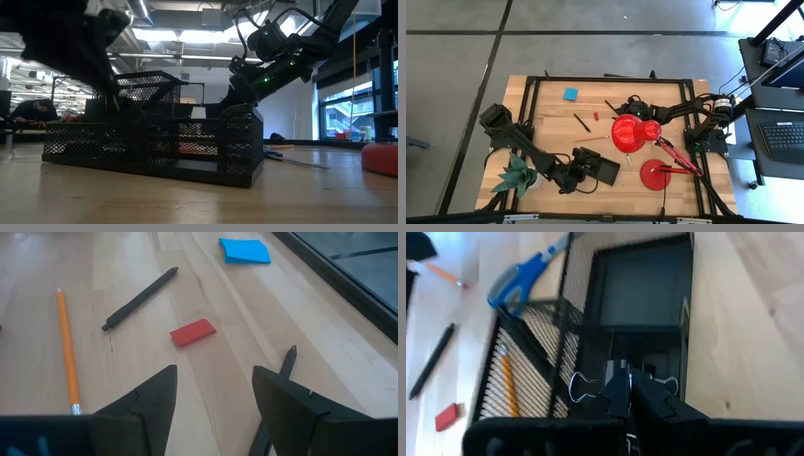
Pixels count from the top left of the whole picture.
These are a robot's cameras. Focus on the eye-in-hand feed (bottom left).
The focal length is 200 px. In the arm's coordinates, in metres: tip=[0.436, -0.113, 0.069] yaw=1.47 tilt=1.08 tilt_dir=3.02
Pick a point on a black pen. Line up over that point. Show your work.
Black pen: at (140, 298)
Going straight down, the gripper lands at: (206, 427)
Gap right in the picture ≈ -0.080 m
Gap up in the picture ≈ 0.148 m
Picture right, in the arm's axes = (cos(yaw), sin(yaw)) = (cos(1.47), sin(1.47)) = (0.101, 0.995)
Picture up, in the arm's axes = (-sin(yaw), cos(yaw)) = (-0.995, 0.101)
Move = gap right × picture right + gap up × picture up = -0.080 × (0.101, 0.995) + 0.148 × (-0.995, 0.101) = (-0.155, -0.065) m
New position = tip + move = (0.436, -0.113) + (-0.155, -0.065) = (0.281, -0.178) m
Distance to move = √((-0.155)² + (-0.065)²) = 0.168 m
Already lined up (within 0.02 m)? 0.168 ≥ 0.02, so no
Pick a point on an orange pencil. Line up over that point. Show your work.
Orange pencil: at (66, 350)
Going straight down, the gripper lands at: (206, 427)
Gap right in the picture ≈ -0.139 m
Gap up in the picture ≈ 0.068 m
Picture right, in the arm's axes = (cos(yaw), sin(yaw)) = (cos(1.47), sin(1.47)) = (0.101, 0.995)
Picture up, in the arm's axes = (-sin(yaw), cos(yaw)) = (-0.995, 0.101)
Move = gap right × picture right + gap up × picture up = -0.139 × (0.101, 0.995) + 0.068 × (-0.995, 0.101) = (-0.082, -0.131) m
New position = tip + move = (0.436, -0.113) + (-0.082, -0.131) = (0.354, -0.244) m
Distance to move = √((-0.082)² + (-0.131)²) = 0.155 m
Already lined up (within 0.02 m)? 0.155 ≥ 0.02, so no
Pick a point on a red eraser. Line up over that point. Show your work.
Red eraser: at (193, 332)
Going straight down, the gripper lands at: (206, 427)
Gap right in the picture ≈ -0.013 m
Gap up in the picture ≈ 0.098 m
Picture right, in the arm's axes = (cos(yaw), sin(yaw)) = (cos(1.47), sin(1.47)) = (0.101, 0.995)
Picture up, in the arm's axes = (-sin(yaw), cos(yaw)) = (-0.995, 0.101)
Move = gap right × picture right + gap up × picture up = -0.013 × (0.101, 0.995) + 0.098 × (-0.995, 0.101) = (-0.099, -0.003) m
New position = tip + move = (0.436, -0.113) + (-0.099, -0.003) = (0.337, -0.116) m
Distance to move = √((-0.099)² + (-0.003)²) = 0.099 m
Already lined up (within 0.02 m)? 0.099 ≥ 0.02, so no
